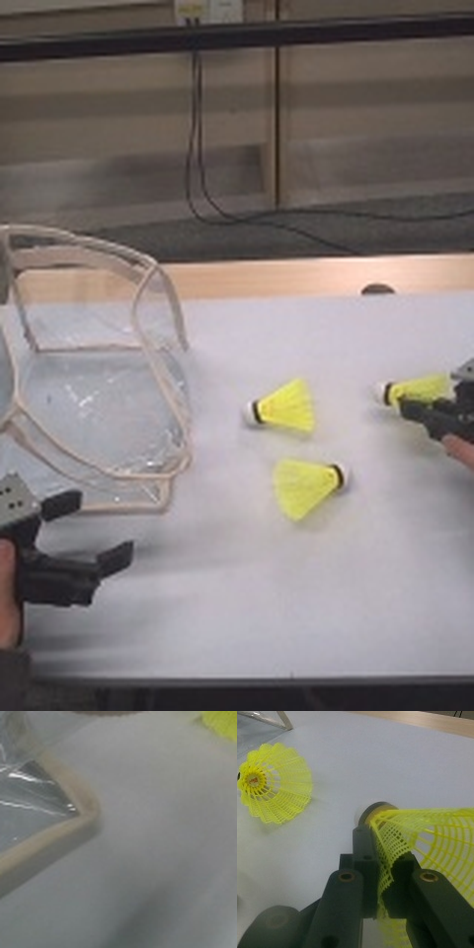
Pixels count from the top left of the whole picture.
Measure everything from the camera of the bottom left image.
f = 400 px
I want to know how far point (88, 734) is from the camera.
I'd say 23.3 cm.

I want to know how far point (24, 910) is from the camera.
I'd say 15.1 cm.

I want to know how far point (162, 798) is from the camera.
I'd say 21.1 cm.

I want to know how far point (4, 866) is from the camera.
I'd say 15.0 cm.

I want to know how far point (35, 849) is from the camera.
I'd say 15.9 cm.

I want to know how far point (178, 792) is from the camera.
I'd say 21.6 cm.

